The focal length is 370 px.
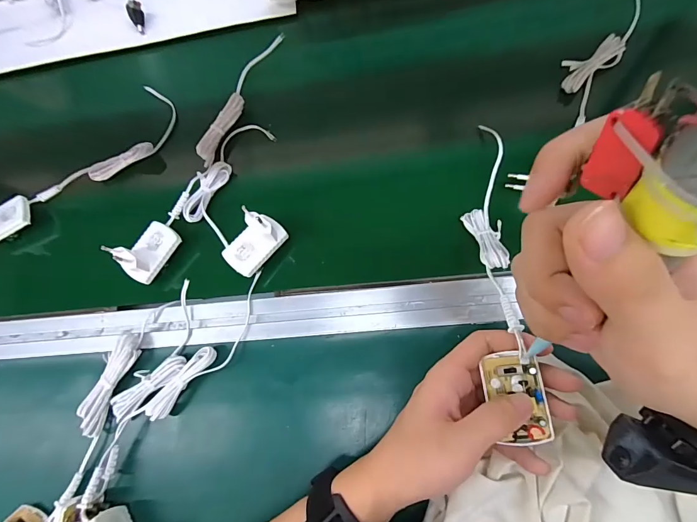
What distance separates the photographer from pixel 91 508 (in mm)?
317

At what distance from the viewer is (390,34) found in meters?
0.529

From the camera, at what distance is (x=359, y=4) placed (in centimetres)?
48.6

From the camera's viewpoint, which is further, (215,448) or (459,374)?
(215,448)

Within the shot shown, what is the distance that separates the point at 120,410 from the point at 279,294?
0.578 ft

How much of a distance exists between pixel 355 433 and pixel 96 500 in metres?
0.233

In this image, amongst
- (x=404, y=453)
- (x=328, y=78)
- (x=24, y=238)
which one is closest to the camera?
(x=404, y=453)

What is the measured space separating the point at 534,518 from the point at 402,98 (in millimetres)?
584

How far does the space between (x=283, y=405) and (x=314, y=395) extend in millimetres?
31

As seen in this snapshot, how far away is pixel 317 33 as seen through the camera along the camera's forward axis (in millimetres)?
508

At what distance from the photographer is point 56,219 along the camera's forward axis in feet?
1.540

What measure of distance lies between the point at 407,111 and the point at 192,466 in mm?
588

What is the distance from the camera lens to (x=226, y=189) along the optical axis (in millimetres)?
421

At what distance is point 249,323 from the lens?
35.5cm

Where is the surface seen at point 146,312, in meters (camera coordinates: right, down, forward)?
(-0.202, 0.052, 0.373)

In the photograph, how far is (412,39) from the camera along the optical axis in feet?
1.755

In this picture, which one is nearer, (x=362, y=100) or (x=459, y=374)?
(x=459, y=374)

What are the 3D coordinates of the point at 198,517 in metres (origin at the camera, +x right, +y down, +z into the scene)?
(-0.132, 0.226, 0.321)

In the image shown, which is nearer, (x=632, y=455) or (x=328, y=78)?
(x=632, y=455)

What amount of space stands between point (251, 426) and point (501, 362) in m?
0.228

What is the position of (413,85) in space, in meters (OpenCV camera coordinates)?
(0.107, -0.284, 0.599)

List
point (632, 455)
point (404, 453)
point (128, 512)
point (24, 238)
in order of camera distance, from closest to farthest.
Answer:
point (632, 455) < point (404, 453) < point (128, 512) < point (24, 238)

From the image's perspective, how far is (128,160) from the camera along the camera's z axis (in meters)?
0.434
